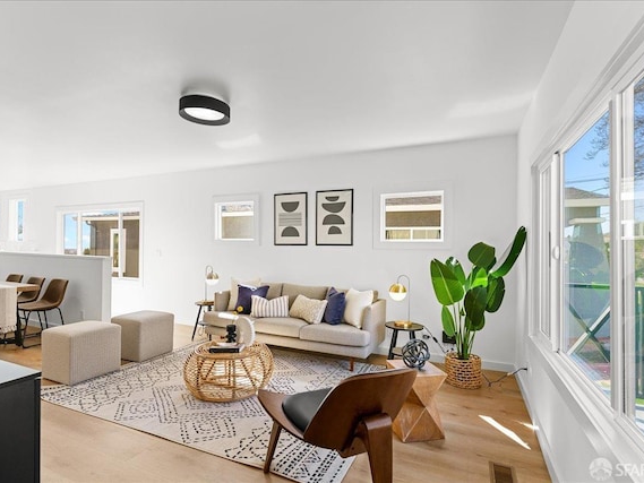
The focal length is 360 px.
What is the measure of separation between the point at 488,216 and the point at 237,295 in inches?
126

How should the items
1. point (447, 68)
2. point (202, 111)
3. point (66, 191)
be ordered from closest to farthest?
point (447, 68), point (202, 111), point (66, 191)

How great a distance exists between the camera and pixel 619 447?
124 centimetres

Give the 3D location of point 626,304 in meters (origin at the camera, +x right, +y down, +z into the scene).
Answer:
(1.17, 0.24, 1.38)

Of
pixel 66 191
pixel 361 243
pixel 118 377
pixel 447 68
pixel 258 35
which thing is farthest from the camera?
pixel 66 191

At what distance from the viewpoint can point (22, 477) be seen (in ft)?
4.23

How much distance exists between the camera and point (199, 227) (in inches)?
229

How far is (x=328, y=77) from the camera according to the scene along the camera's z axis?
2555 mm

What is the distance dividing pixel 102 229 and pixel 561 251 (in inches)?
287

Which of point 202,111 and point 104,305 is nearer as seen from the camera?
point 202,111

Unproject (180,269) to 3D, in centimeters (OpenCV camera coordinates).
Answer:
(-234, 47, 597)

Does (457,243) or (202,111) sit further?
(457,243)

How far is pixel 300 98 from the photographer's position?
9.66 ft

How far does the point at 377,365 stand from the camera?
4.01 m

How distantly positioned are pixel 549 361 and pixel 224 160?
443 centimetres

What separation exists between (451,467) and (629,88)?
214cm

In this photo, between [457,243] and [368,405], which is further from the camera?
[457,243]

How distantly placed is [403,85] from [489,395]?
9.06ft

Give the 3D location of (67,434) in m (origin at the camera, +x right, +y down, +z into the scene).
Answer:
(-1.73, 1.32, 2.46)

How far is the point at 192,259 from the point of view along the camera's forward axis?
19.2 ft

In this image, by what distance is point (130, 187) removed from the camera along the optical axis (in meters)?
6.41

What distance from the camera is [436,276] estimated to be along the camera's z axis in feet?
11.3

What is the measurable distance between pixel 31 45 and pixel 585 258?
11.0 feet
